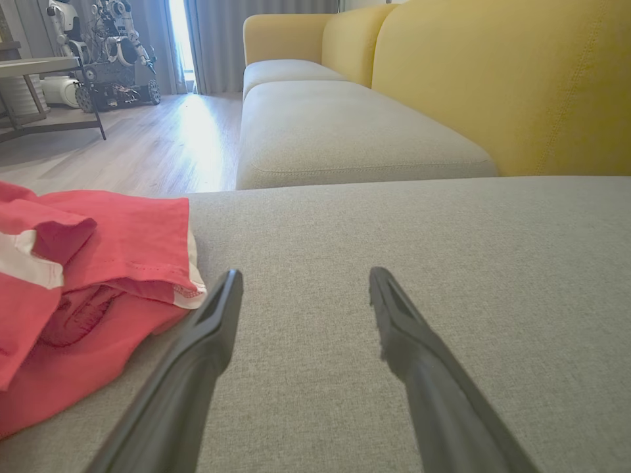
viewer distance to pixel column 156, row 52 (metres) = 3.186
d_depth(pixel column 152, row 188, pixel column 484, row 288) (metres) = 1.114
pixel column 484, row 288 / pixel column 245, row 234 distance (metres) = 0.231
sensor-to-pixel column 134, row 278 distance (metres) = 0.198
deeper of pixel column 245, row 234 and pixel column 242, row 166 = pixel column 242, row 166
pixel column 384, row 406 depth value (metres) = 0.189
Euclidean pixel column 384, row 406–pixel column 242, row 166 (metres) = 0.614
